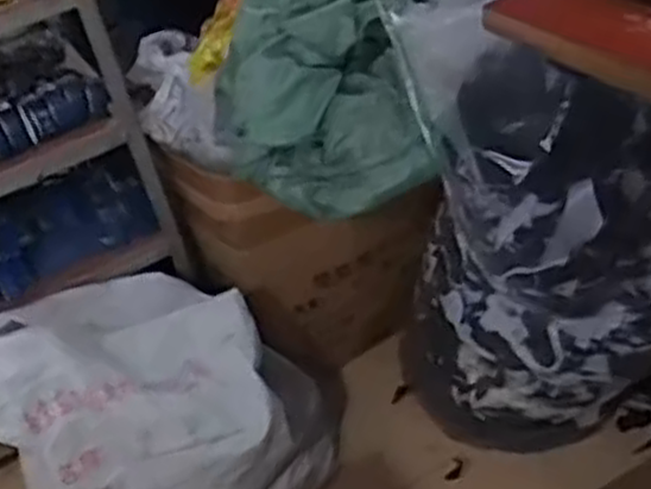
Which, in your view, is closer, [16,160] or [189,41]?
[16,160]

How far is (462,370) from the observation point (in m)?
1.741

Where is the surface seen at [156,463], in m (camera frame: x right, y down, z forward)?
(-0.300, 0.386, 1.643)

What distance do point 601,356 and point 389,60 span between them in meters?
0.603

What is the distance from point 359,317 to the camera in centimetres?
208.4

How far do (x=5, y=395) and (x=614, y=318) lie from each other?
1.016 meters

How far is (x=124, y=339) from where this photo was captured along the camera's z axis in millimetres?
1749

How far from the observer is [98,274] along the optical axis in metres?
1.876

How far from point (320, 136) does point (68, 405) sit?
63.4cm

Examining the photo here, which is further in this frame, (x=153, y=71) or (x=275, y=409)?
(x=153, y=71)

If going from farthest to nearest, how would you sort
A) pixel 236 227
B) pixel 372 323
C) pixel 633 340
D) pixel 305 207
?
1. pixel 372 323
2. pixel 236 227
3. pixel 305 207
4. pixel 633 340

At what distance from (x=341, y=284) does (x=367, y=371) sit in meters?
0.219

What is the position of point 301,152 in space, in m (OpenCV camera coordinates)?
(-0.042, -0.159, 1.575)

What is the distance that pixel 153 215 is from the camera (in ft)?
6.048

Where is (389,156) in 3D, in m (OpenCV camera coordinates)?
(0.109, -0.151, 1.555)

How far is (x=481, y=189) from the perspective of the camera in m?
1.277

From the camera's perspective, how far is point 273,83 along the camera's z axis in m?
1.565

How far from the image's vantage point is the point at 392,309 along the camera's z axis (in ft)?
6.912

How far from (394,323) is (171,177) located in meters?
0.639

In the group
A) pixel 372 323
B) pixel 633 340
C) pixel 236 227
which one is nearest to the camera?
pixel 633 340

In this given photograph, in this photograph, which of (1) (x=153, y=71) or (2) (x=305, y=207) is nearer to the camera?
(2) (x=305, y=207)

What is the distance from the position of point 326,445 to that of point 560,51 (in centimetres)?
104.2

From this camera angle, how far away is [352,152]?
1564 millimetres
